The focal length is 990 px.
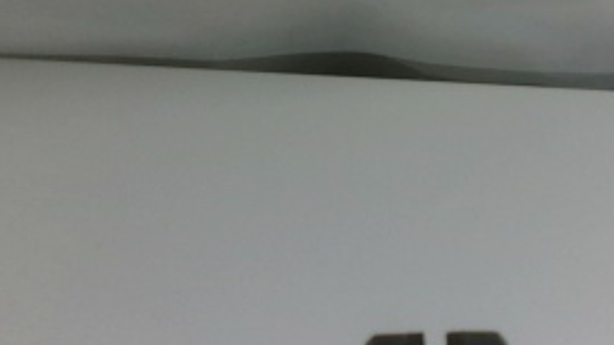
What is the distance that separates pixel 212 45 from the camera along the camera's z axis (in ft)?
1.75

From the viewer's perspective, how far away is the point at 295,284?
0.47 metres

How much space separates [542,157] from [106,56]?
236mm

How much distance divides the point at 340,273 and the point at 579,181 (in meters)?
0.13

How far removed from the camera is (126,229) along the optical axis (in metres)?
0.48

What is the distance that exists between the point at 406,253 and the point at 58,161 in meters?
0.18

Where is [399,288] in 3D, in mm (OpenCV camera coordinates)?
(43, 54, 463)

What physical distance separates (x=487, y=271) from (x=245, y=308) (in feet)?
0.37

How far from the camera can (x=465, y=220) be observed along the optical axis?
481mm

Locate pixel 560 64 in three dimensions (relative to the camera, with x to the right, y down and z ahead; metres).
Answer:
(0.142, -0.061, 0.548)

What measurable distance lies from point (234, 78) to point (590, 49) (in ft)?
0.64

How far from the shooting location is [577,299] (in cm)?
45.7

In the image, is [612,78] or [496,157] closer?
[496,157]

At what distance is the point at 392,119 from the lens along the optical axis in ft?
1.68

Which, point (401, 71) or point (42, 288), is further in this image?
point (401, 71)

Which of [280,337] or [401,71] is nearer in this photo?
[280,337]

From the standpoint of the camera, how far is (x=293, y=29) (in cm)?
52.3

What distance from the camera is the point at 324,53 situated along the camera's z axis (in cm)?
54.1

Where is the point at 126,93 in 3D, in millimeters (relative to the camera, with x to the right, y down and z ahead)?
(-92, -41, 521)

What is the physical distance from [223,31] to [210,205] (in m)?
0.10

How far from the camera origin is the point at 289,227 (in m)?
0.48
